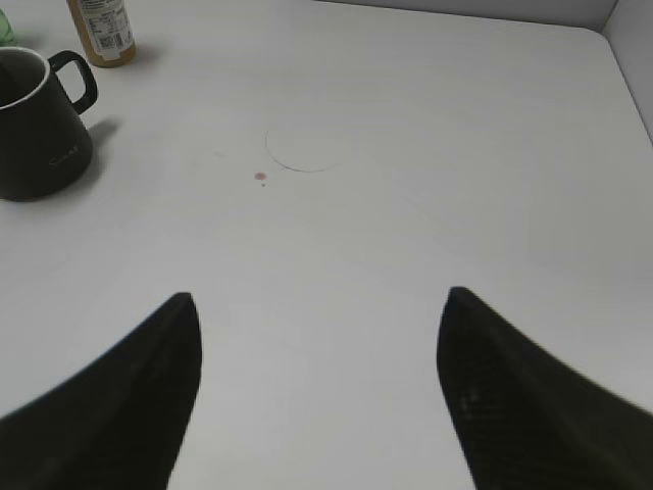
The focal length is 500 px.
> Is the spot at pixel column 43, row 95 further away from the camera than the spot at pixel column 151, row 181?
no
> I'm wondering how far the spot at pixel column 161, row 221 is from the spot at pixel column 574, row 71. (in millimeters) Leave out the unit.
465
> For this image, is the camera closer to the spot at pixel column 457, row 364 or not, when compared with the spot at pixel column 574, row 71?
yes
> Can you tell if the spot at pixel column 543, row 52 is closer to the camera than the spot at pixel column 161, row 221?
no
> What's the distance to the spot at pixel column 12, row 175 from the camera position? (in millimeters) Leave out the unit.
378
> Find the distance between the spot at pixel column 457, row 364 and the spot at pixel column 543, row 52. (in millimeters) Leave out the unit.
568
